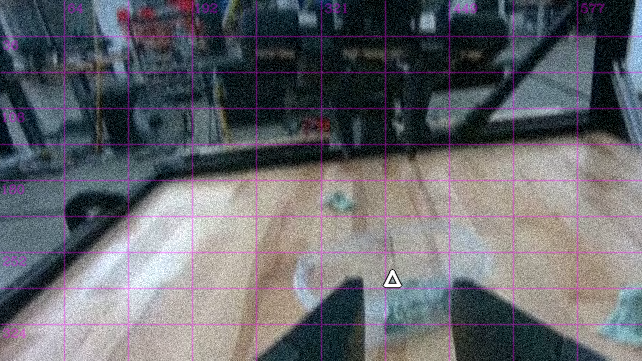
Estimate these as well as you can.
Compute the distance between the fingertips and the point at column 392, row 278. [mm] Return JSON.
{"result_mm": 305}

